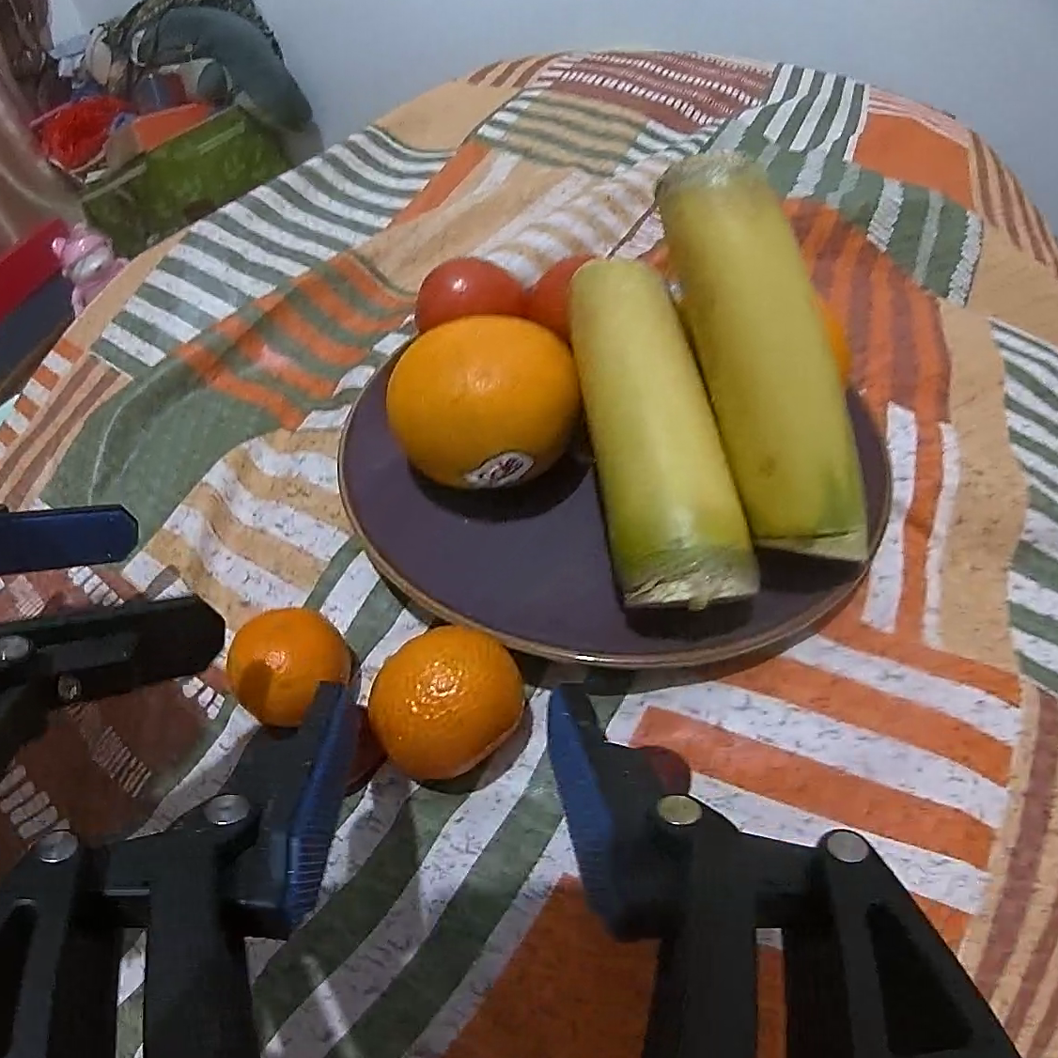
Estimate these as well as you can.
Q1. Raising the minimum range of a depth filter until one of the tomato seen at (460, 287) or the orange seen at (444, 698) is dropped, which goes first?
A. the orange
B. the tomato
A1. A

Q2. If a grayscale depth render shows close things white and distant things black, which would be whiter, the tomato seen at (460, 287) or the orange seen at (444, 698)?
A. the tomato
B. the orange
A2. B

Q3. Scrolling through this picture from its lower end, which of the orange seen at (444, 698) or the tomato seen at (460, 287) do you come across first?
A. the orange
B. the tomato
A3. A

